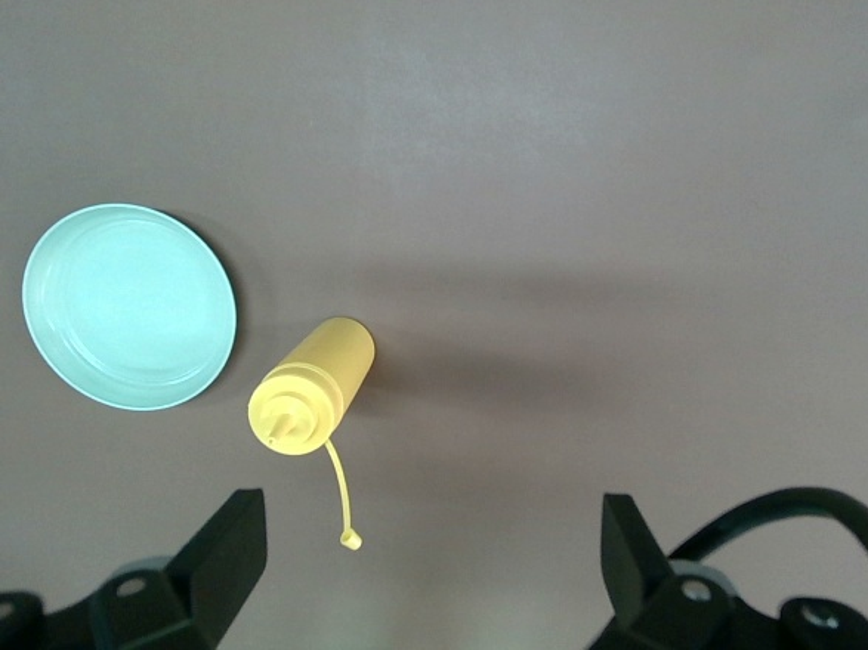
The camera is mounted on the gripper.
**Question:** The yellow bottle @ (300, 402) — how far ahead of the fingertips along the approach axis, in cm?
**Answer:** 22.7

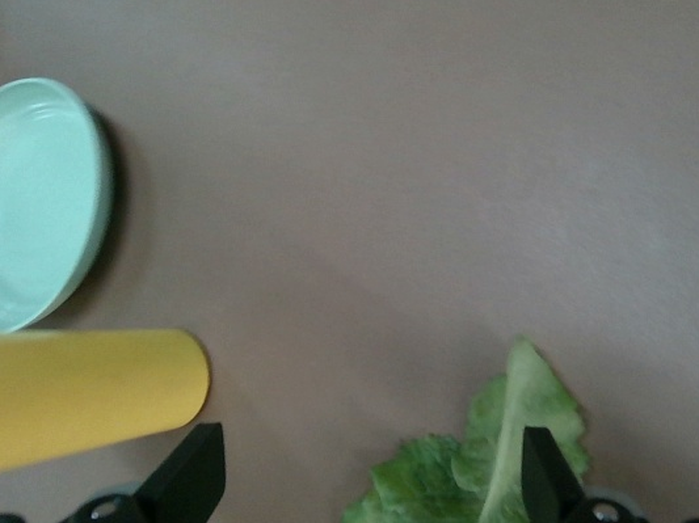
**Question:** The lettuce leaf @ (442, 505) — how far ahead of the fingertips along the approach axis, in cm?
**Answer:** 7.5

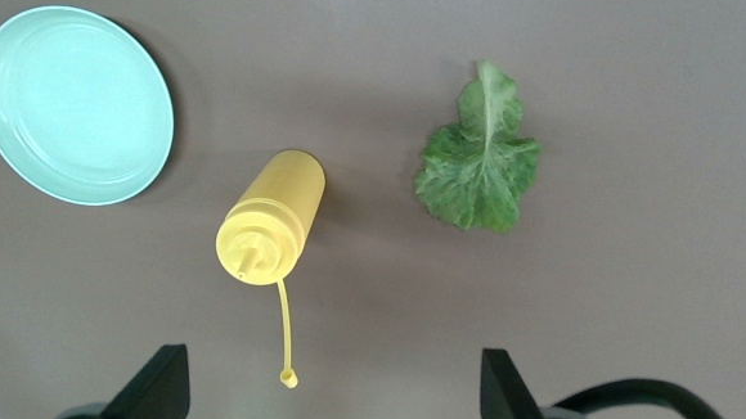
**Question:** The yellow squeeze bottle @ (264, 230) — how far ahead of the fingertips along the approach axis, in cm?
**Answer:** 19.9

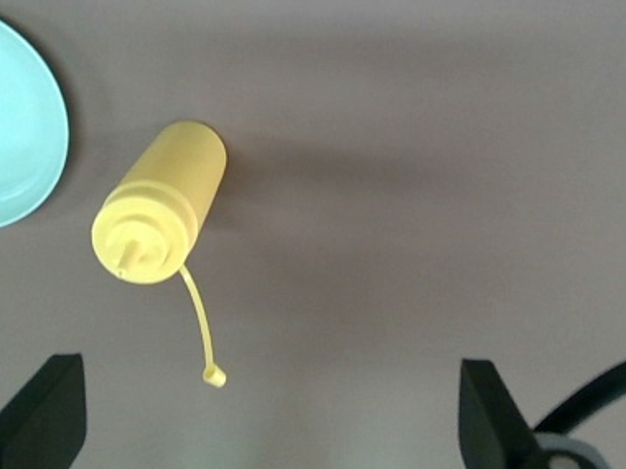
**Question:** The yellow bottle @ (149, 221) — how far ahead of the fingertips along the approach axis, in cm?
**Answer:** 22.6

